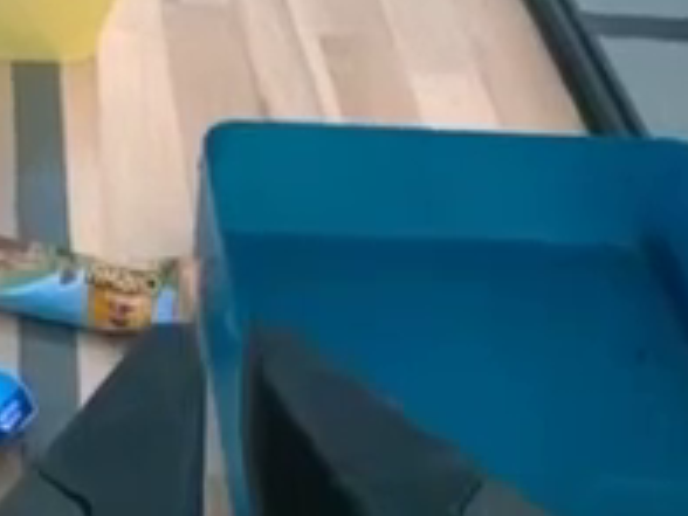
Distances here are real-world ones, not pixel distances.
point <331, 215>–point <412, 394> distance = 9.7 cm.
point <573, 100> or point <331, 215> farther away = Point <573, 100>.
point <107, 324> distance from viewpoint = 49.9 cm.
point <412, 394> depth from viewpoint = 53.8 cm.
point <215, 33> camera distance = 66.8 cm.
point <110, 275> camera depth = 50.0 cm.
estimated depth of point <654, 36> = 238.1 cm.
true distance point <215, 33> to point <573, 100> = 21.4 cm.
